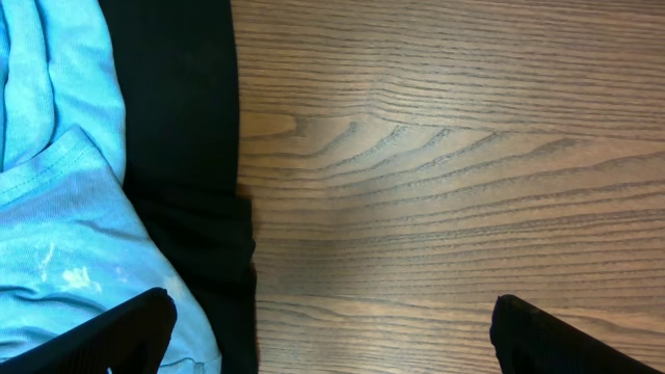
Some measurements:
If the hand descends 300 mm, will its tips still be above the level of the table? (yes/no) No
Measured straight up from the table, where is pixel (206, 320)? 16 mm
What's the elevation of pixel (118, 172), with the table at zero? 19 mm
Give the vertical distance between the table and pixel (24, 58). 18 mm
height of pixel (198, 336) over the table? 16 mm
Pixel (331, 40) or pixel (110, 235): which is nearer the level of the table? Pixel (331, 40)
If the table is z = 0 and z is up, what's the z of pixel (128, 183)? 16 mm
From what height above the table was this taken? 226 mm
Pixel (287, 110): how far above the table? 0 mm
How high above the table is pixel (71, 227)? 34 mm
